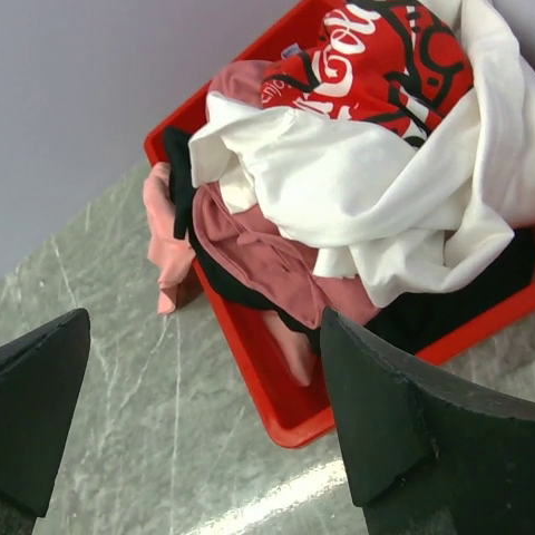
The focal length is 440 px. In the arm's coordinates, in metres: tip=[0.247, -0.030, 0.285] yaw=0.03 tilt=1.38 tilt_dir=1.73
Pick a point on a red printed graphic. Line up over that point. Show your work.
Red printed graphic: at (388, 69)
Where the gripper would land: (396, 417)
Offset right in the picture ≈ 0.065 m
Offset up in the picture ≈ 0.219 m
Picture right, in the arm's axes = (cos(yaw), sin(yaw)) = (cos(0.03), sin(0.03)) = (1.000, 0.030)
Picture up, in the arm's axes = (-sin(yaw), cos(yaw)) = (-0.030, 1.000)
Move = offset right × picture right + offset up × picture up = 0.065 × (1.000, 0.030) + 0.219 × (-0.030, 1.000) = (0.058, 0.221) m
Goal = tip + move = (0.247, -0.030) + (0.058, 0.221) = (0.305, 0.191) m
Length of the move = √(0.058² + 0.221²) = 0.228 m
Lined up already (within 0.02 m)? 0.228 ≥ 0.02, so no
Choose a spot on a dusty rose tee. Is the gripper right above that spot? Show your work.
Dusty rose tee: at (265, 251)
Where the gripper would land: (396, 417)
Offset right in the picture ≈ -0.054 m
Offset up in the picture ≈ 0.116 m
Picture right, in the arm's axes = (cos(yaw), sin(yaw)) = (cos(0.03), sin(0.03)) = (1.000, 0.030)
Picture up, in the arm's axes = (-sin(yaw), cos(yaw)) = (-0.030, 1.000)
Move = offset right × picture right + offset up × picture up = -0.054 × (1.000, 0.030) + 0.116 × (-0.030, 1.000) = (-0.057, 0.114) m
Goal = tip + move = (0.247, -0.030) + (-0.057, 0.114) = (0.190, 0.084) m
Length of the move = √((-0.057)² + 0.114²) = 0.127 m
Lined up (within 0.02 m)? 0.127 ≥ 0.02, so no
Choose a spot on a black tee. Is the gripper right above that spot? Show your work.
Black tee: at (221, 273)
Where the gripper would land: (396, 417)
Offset right in the picture ≈ -0.110 m
Offset up in the picture ≈ 0.119 m
Picture right, in the arm's axes = (cos(yaw), sin(yaw)) = (cos(0.03), sin(0.03)) = (1.000, 0.030)
Picture up, in the arm's axes = (-sin(yaw), cos(yaw)) = (-0.030, 1.000)
Move = offset right × picture right + offset up × picture up = -0.110 × (1.000, 0.030) + 0.119 × (-0.030, 1.000) = (-0.114, 0.116) m
Goal = tip + move = (0.247, -0.030) + (-0.114, 0.116) = (0.133, 0.086) m
Length of the move = √((-0.114)² + 0.116²) = 0.163 m
Lined up (within 0.02 m)? 0.163 ≥ 0.02, so no
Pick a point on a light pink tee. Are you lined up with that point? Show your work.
Light pink tee: at (167, 234)
Where the gripper would land: (396, 417)
Offset right in the picture ≈ -0.171 m
Offset up in the picture ≈ 0.176 m
Picture right, in the arm's axes = (cos(yaw), sin(yaw)) = (cos(0.03), sin(0.03)) = (1.000, 0.030)
Picture up, in the arm's axes = (-sin(yaw), cos(yaw)) = (-0.030, 1.000)
Move = offset right × picture right + offset up × picture up = -0.171 × (1.000, 0.030) + 0.176 × (-0.030, 1.000) = (-0.176, 0.171) m
Goal = tip + move = (0.247, -0.030) + (-0.176, 0.171) = (0.071, 0.141) m
Length of the move = √((-0.176)² + 0.171²) = 0.245 m
Lined up (within 0.02 m)? 0.245 ≥ 0.02, so no
